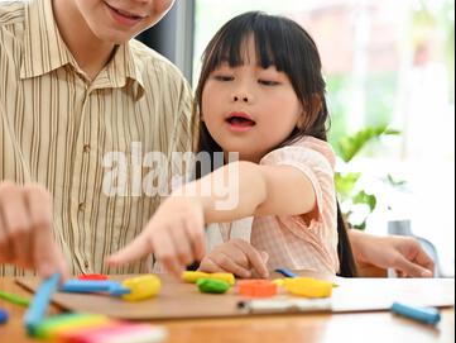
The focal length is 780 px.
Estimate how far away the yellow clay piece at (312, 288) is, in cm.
91.0
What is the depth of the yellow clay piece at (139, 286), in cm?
85.2
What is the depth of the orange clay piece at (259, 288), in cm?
89.7
